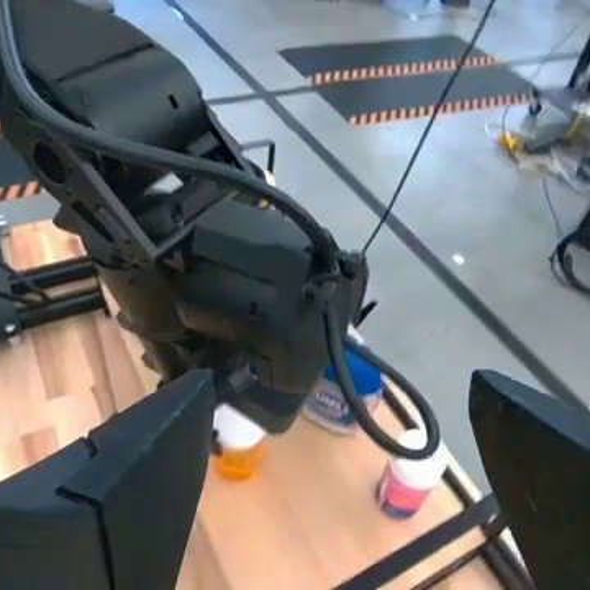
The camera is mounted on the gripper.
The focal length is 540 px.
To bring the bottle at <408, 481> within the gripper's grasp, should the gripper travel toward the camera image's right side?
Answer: yes
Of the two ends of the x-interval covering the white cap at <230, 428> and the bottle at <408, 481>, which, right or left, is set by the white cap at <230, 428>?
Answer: left
